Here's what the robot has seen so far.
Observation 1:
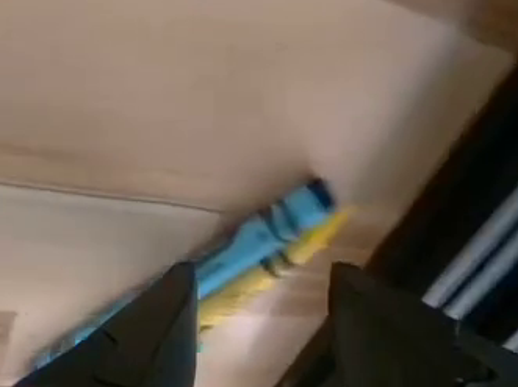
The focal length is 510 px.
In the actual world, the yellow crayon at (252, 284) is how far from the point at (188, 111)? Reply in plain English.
The yellow crayon at (252, 284) and the point at (188, 111) are 1.9 inches apart.

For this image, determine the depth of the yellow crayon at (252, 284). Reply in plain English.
Measured from the camera, the yellow crayon at (252, 284) is 4.8 inches away.

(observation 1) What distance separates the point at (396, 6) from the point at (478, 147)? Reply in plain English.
A string stretched from the point at (396, 6) to the point at (478, 147) would measure 1.7 inches.

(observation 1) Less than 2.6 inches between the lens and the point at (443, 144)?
no

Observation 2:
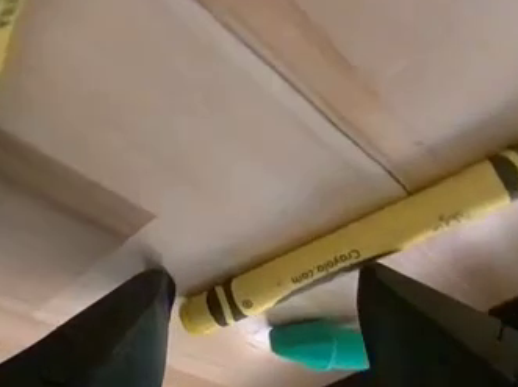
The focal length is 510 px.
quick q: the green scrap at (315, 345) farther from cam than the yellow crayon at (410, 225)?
yes

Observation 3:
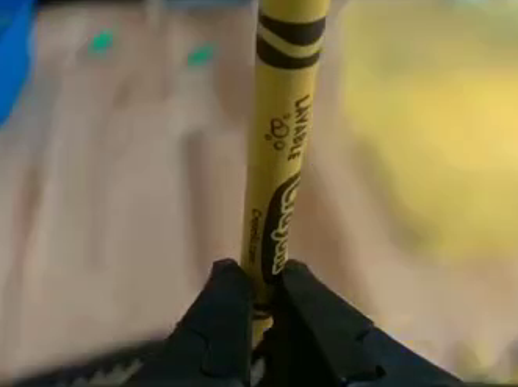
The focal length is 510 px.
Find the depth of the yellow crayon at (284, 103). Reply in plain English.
The camera sees the yellow crayon at (284, 103) at a depth of 2.9 inches.

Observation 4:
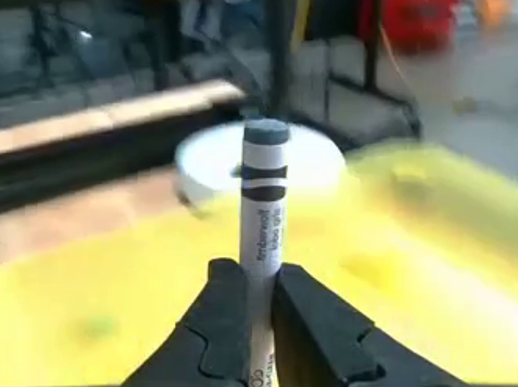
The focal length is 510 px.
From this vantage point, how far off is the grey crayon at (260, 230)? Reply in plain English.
The distance between the camera and the grey crayon at (260, 230) comes out to 3.7 inches.

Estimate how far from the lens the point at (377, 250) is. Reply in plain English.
The point at (377, 250) has a depth from the camera of 12.7 inches.

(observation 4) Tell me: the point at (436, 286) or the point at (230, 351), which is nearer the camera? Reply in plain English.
Of the point at (436, 286) and the point at (230, 351), the camera is closer to the point at (230, 351).

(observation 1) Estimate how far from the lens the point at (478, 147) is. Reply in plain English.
Measured from the camera, the point at (478, 147) is 4.7 inches away.

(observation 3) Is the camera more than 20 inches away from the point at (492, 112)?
no

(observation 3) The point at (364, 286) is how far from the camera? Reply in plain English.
The depth of the point at (364, 286) is 10.6 inches.

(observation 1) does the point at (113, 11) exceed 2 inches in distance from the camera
yes

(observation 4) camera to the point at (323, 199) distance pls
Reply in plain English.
The point at (323, 199) sits 11.7 inches from the camera.

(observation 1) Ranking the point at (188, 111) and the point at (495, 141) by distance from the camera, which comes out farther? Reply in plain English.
As for the point at (188, 111) and the point at (495, 141), the farther away is the point at (495, 141).

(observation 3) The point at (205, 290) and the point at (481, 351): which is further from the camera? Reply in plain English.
Between the point at (481, 351) and the point at (205, 290), the one that lies farther from the camera is the point at (481, 351).

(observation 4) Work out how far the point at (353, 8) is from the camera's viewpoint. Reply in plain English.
The point at (353, 8) is at a depth of 135.8 inches.

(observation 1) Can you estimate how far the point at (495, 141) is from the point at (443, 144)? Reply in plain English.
The real-world distance between the point at (443, 144) and the point at (495, 141) is approximately 0.4 inches.

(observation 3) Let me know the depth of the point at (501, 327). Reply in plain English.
Relative to the camera, the point at (501, 327) sits at a depth of 10.1 inches.

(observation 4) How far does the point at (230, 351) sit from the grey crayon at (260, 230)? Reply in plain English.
The actual distance between the grey crayon at (260, 230) and the point at (230, 351) is close to 1.3 inches.

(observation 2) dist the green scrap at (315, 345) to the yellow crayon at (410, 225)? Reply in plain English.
A string stretched from the green scrap at (315, 345) to the yellow crayon at (410, 225) would measure 1.7 inches.

